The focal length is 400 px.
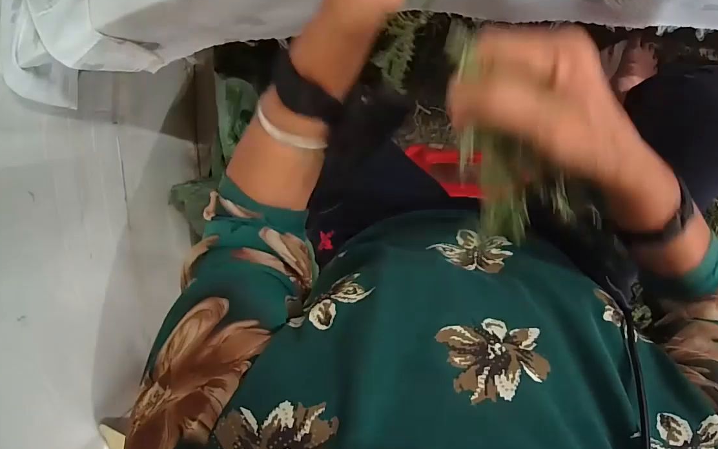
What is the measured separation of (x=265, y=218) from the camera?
0.314 m

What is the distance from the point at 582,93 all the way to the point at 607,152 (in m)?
0.037

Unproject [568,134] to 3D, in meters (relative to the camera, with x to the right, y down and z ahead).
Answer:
(0.097, -0.041, 0.162)

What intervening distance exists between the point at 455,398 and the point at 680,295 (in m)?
0.226

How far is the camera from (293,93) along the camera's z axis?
0.268 meters

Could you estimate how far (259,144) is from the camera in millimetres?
300

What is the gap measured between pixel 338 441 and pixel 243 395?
0.055 meters

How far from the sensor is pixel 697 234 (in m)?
0.215

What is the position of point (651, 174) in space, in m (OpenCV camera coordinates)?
(0.169, -0.025, 0.185)

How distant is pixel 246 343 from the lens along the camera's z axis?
22.8 centimetres

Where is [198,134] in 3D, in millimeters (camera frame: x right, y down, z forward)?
(-562, -281, 1260)

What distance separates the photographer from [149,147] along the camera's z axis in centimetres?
102.2

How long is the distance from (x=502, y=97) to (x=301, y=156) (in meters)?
0.178

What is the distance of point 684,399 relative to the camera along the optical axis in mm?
163

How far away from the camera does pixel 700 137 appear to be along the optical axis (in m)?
0.274

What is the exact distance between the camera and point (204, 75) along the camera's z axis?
117.9 centimetres

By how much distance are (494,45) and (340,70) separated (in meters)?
0.120
